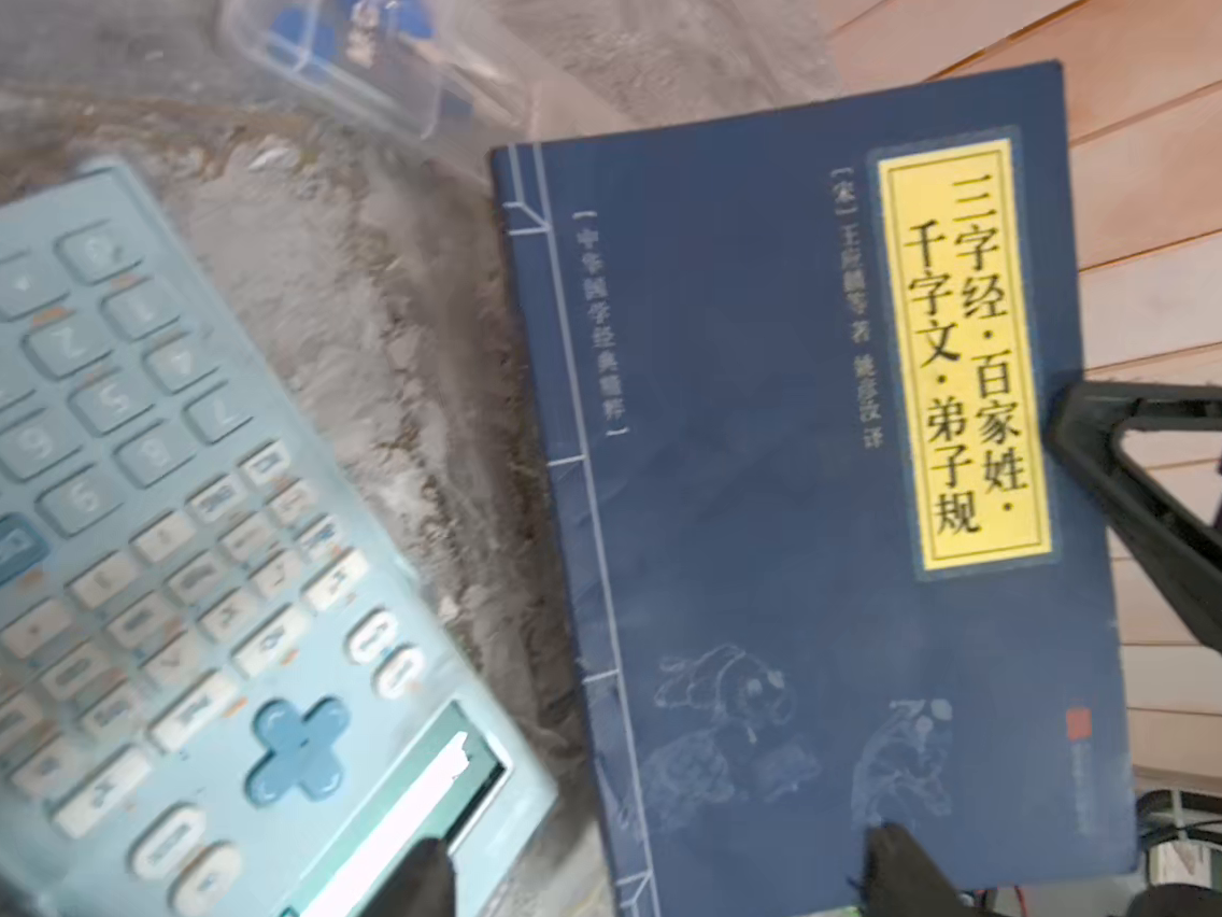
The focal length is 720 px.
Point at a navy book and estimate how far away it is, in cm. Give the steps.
Location: (797, 287)
Edge pixels: (563, 553), (1065, 475)
Apparent size = √((1065 − 563)² + (553 − 475)²) = 508 px
Actual size ≈ 12.3 cm
Depth = focal length × actual size ÷ apparent size = 720 × 12.3 ÷ 508 = 17.4 cm
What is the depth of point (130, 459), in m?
0.129
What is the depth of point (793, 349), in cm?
17.1
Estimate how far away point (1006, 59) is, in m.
0.421
